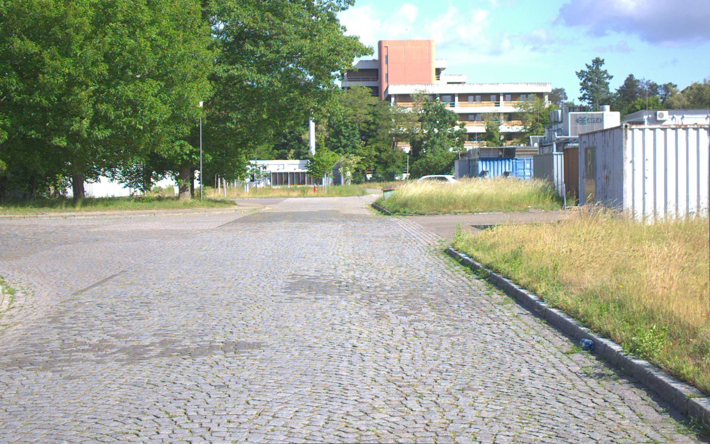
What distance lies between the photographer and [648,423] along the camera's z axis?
8.29m

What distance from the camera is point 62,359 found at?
35.7 ft

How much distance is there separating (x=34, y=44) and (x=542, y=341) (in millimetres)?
40627

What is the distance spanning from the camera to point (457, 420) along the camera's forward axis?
8.09m

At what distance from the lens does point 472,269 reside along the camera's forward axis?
2106 cm

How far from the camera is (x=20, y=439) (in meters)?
7.54

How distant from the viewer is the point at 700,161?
29.7 m

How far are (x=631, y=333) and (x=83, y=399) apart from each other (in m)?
4.83

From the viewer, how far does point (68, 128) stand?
5214 centimetres

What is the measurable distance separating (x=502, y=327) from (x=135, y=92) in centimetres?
3986

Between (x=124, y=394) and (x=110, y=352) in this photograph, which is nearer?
(x=124, y=394)

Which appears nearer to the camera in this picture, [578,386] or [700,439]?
[700,439]

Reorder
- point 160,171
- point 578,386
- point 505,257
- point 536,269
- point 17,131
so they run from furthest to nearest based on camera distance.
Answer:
point 160,171 → point 17,131 → point 505,257 → point 536,269 → point 578,386

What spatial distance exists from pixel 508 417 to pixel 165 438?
225cm

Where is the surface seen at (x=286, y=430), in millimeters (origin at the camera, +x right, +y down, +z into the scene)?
(-397, 1259, 7533)

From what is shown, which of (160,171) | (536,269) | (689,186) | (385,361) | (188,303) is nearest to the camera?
(385,361)

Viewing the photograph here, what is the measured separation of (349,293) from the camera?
16298 mm

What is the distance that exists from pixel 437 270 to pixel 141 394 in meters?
12.4

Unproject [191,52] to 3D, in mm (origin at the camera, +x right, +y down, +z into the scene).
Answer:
(-6666, -6787, 52530)

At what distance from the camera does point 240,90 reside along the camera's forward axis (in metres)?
64.7

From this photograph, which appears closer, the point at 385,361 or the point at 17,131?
the point at 385,361

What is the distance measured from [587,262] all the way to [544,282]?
120 cm

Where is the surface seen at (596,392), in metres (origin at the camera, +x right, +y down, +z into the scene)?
(1.80, 1.28, 9.36)
